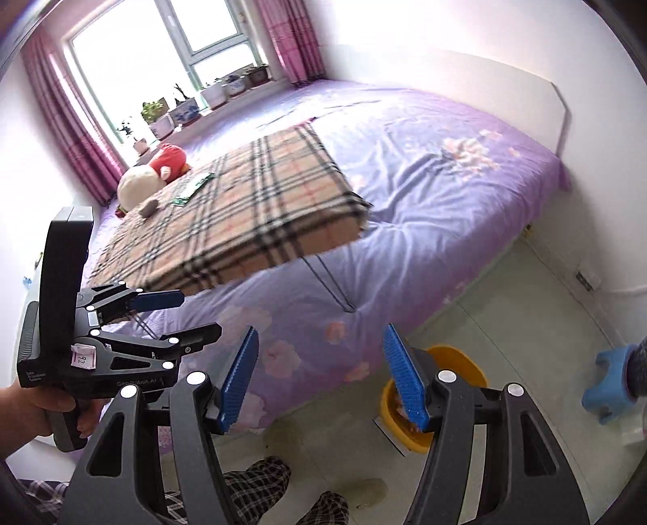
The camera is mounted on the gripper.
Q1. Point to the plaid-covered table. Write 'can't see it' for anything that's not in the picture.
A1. 259,201

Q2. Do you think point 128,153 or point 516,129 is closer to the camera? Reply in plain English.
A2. Point 516,129, I think.

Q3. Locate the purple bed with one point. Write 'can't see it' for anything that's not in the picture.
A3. 444,193

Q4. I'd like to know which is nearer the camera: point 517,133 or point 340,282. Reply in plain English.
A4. Point 340,282 is nearer the lens.

